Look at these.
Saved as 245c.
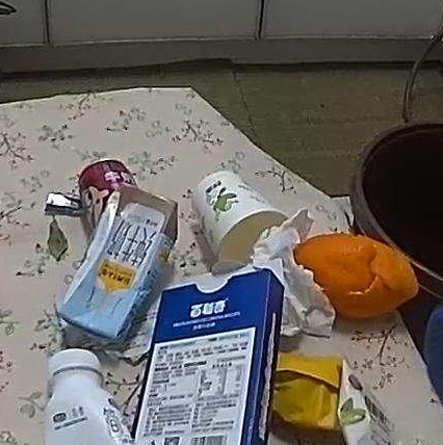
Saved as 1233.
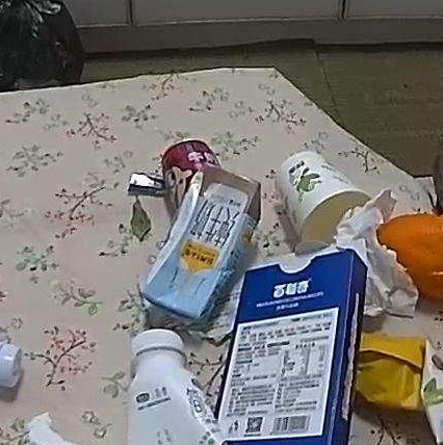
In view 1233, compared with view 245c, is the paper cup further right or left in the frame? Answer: Right
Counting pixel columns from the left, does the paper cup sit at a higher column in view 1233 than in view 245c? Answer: Yes
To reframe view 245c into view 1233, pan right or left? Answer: Left
